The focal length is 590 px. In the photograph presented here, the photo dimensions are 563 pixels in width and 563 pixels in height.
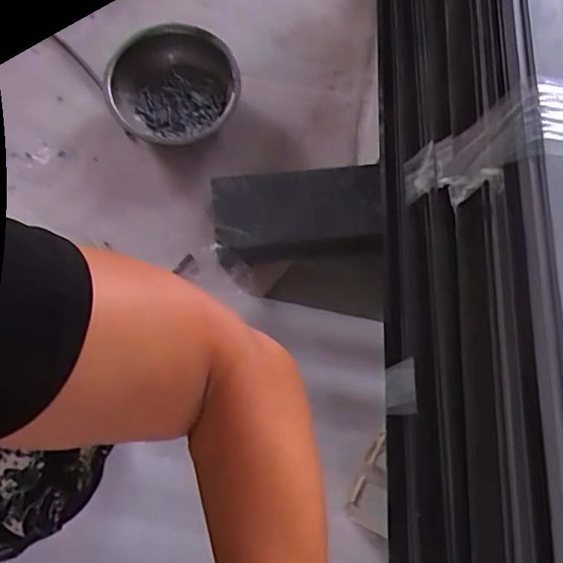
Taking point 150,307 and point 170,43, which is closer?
point 150,307

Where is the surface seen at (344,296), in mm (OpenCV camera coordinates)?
(81, 20, 755)

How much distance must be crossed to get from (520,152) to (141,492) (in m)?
0.547

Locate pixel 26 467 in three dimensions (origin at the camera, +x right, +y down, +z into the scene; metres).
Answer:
(-0.131, 0.096, 0.304)

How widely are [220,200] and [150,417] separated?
490mm

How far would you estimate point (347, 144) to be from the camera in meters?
0.839

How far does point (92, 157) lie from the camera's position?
82.9 centimetres

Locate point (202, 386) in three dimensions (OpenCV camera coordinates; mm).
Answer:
(-40, 53, 295)

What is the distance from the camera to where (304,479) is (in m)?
0.305

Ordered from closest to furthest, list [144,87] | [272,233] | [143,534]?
[143,534], [272,233], [144,87]

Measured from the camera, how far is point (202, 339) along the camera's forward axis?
0.293 meters

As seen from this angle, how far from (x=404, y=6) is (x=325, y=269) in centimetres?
38.4

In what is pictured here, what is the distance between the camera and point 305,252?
76.0 centimetres

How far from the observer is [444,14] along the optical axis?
2.259 ft

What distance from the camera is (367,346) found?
2.454 feet

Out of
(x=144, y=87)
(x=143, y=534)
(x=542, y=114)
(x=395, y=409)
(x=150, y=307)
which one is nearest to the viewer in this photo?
(x=150, y=307)

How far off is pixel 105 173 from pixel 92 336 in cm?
61.1

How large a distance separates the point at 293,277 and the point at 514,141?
16.34 inches

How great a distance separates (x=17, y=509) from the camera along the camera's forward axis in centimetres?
31.5

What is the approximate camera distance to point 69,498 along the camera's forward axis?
1.106ft

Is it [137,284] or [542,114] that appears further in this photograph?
[542,114]

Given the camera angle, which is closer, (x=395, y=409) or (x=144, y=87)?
(x=395, y=409)

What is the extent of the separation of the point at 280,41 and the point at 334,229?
0.354 metres
